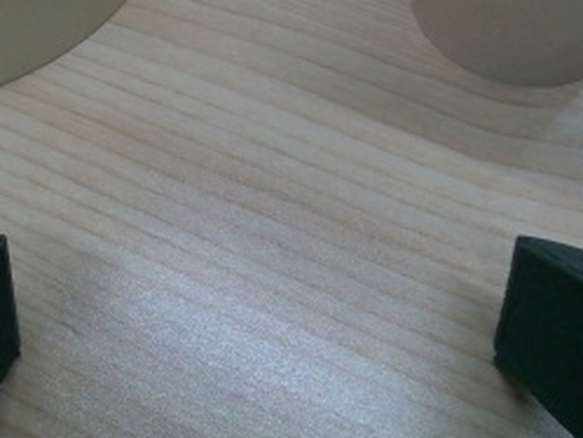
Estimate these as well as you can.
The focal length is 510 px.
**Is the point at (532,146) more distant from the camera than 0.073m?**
yes

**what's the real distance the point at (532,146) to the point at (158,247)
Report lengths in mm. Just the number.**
90

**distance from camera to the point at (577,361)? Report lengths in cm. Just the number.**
8

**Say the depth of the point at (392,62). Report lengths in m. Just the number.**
0.14

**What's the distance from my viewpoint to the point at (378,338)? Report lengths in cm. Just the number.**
10

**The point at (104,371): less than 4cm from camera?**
no

